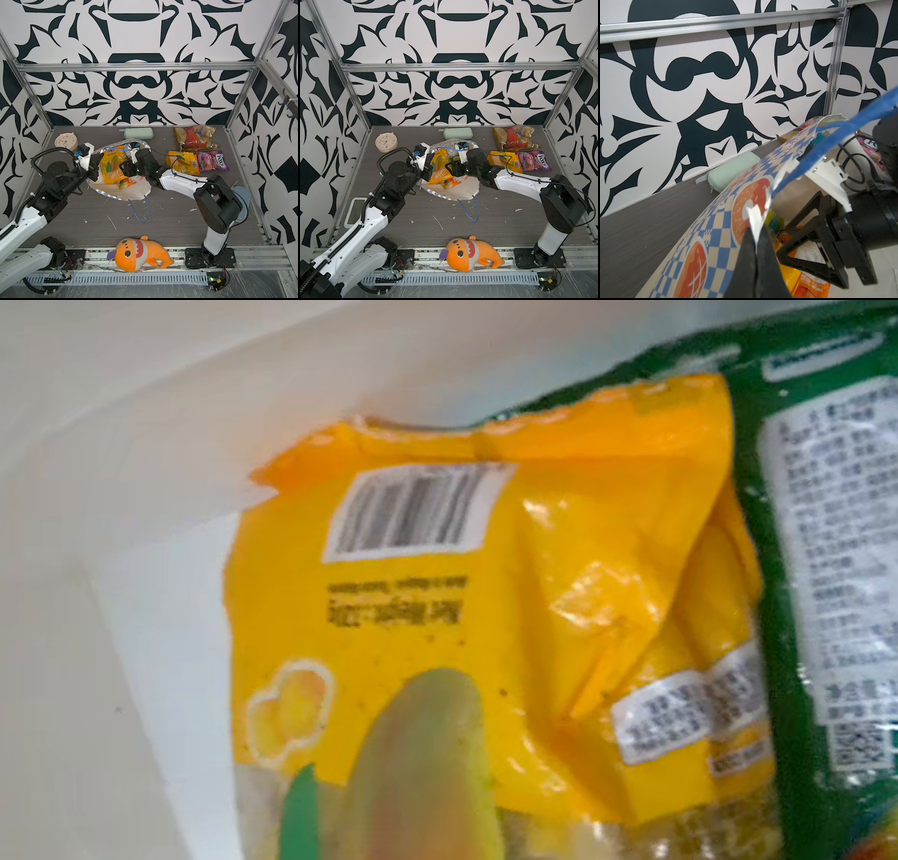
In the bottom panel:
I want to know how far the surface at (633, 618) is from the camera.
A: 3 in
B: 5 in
B
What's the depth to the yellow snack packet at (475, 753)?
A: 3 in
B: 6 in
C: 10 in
B
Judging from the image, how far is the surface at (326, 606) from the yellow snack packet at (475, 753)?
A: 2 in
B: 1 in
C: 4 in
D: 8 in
A
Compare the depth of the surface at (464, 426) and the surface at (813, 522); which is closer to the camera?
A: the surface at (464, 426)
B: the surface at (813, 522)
B
